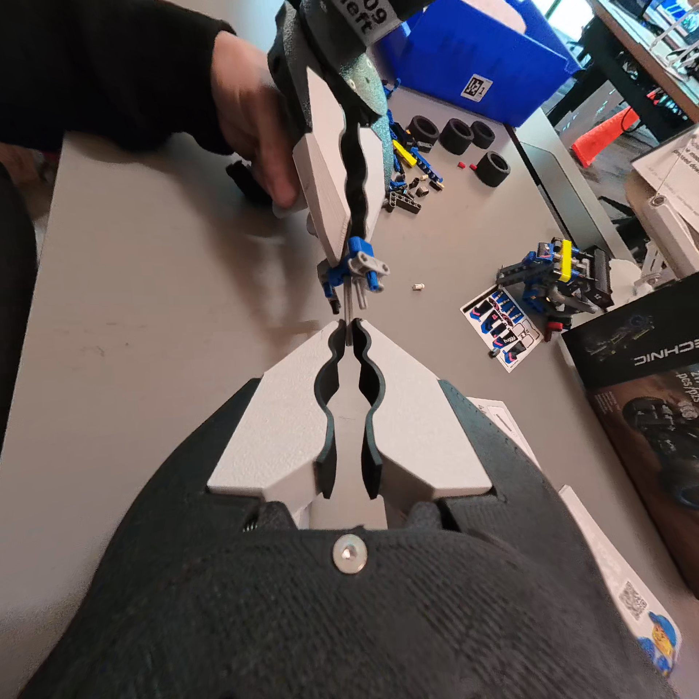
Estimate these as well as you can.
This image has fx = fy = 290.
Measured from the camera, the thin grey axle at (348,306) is 15.3 cm away.
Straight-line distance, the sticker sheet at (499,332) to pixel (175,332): 29.2 cm.
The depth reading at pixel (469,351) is 28.0 cm.
